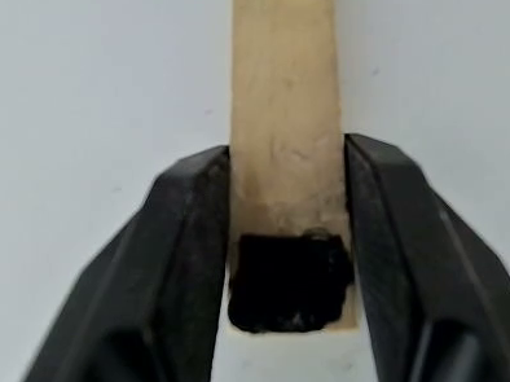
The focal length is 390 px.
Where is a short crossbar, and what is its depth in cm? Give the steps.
Position in the image: (280, 1)
Opposite edges: (231, 78), (337, 70)
Apparent span = √((337 - 231)² + (78 - 70)²) = 106 px
True span ≈ 2.6 cm
Depth = focal length × true span / apparent span = 390 × 2.6 / 106 = 9.6 cm
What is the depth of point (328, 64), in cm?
9.8
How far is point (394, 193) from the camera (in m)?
0.07
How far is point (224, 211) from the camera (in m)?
0.09
